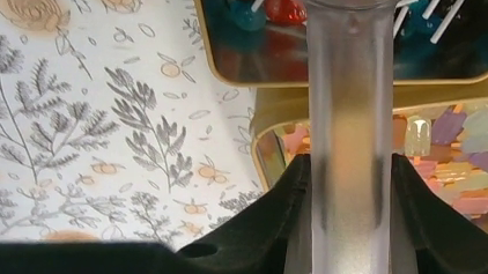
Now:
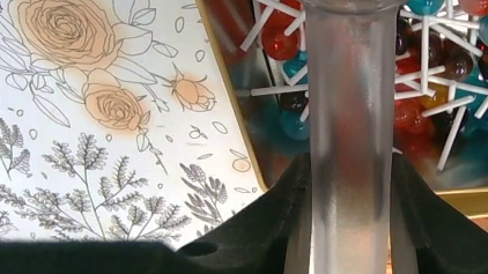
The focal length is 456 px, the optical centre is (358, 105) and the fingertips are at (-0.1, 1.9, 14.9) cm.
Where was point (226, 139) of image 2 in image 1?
[153, 42]
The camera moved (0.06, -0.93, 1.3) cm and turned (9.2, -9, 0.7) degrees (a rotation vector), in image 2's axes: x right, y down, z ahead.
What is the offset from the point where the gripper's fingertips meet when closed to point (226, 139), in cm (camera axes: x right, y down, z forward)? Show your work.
In image 1: (153, 42)
Lens distortion: small
With the camera's turn undone = (153, 42) rotated by (-9.2, 9, -0.7) degrees = (235, 119)
Disparity in y = 119 - 139 = -20 px
Pixels from centre = 119 - 105 = 14 px
Depth = (focal length * move down - pixels from centre * move ahead) / disparity = (456 * (-0.93) - 14 * 1.3) / (-20) = (-424.08 - 18.2) / (-20) = -442.28 / (-20) = 22.1 cm
Right of the camera = (x - centre x) * depth / focal length = (226 - 358) * 22.1 / 456 = -6.4 cm
Down from the camera = (y - centre y) * depth / focal length = (139 - 105) * 22.1 / 456 = 1.6 cm
Offset = (right, down, depth) - fingertips = (-6.4, 1.6, 22.1) - (-0.1, 1.9, 14.9) = (-6.3, -0.3, 7.2) cm
If I closed now, would that point be between the fingertips? no
